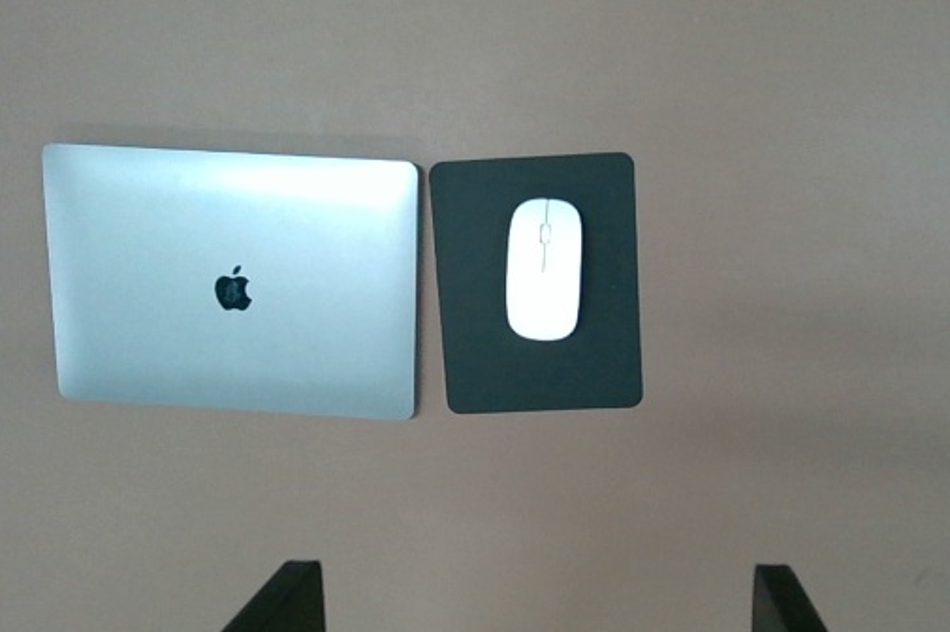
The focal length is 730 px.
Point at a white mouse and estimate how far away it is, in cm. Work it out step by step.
Position in the image: (546, 224)
Opposite edges: (540, 339), (547, 200)
Size in pixels = √((547 - 540)² + (339 - 200)²) = 139 px
Physical size ≈ 11.0 cm
Depth = focal length × physical size / size in pixels = 730 × 11.0 / 139 = 57.8 cm
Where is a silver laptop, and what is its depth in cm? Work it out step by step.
Position in the image: (224, 279)
Opposite edges: (51, 272), (417, 291)
Size in pixels = √((417 - 51)² + (291 - 272)²) = 366 px
Physical size ≈ 30.4 cm
Depth = focal length × physical size / size in pixels = 730 × 30.4 / 366 = 60.6 cm
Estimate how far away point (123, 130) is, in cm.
57.9
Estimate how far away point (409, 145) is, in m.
0.579
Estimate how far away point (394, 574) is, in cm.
63.8
